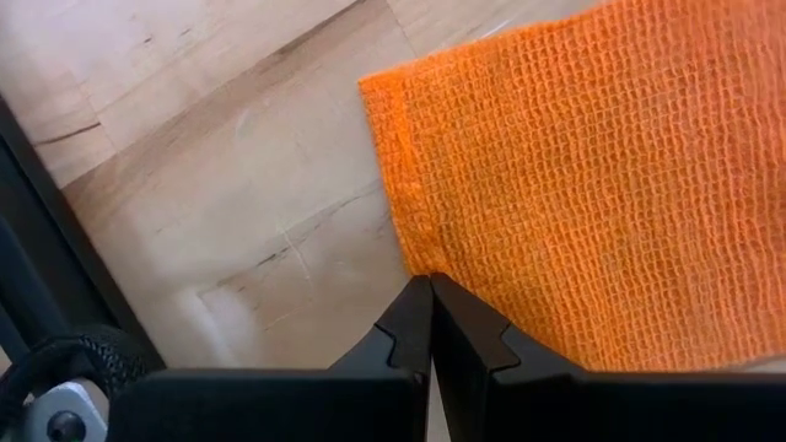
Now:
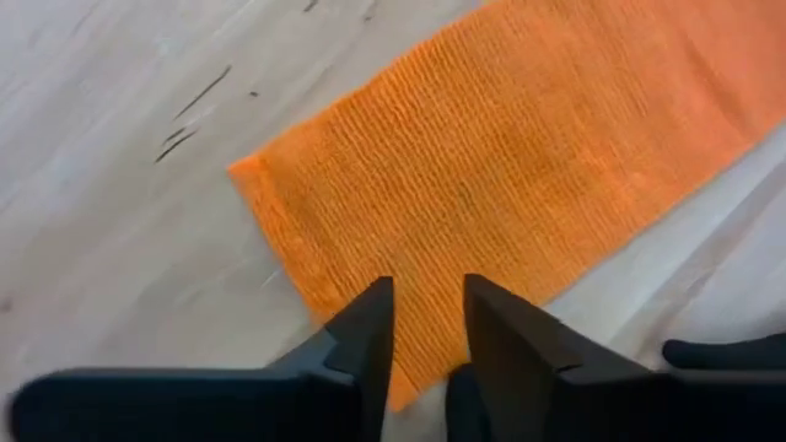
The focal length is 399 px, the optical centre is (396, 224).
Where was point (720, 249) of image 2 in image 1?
out of view
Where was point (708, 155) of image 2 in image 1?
out of view
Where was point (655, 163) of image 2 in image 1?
out of view
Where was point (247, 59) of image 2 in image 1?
out of view
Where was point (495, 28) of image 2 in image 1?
out of view
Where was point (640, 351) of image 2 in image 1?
out of view
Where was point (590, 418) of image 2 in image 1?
on the gripper
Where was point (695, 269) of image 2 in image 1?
out of view
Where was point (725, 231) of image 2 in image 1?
out of view
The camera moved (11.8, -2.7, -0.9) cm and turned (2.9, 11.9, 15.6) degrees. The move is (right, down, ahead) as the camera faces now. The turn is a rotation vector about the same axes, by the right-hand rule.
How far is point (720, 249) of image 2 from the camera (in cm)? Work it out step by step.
Match in image 1: out of view, so can't triangulate
Depth ≈ 16.4 cm
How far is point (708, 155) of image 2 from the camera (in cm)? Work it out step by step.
Match in image 1: out of view, so can't triangulate
Depth ≈ 15.9 cm
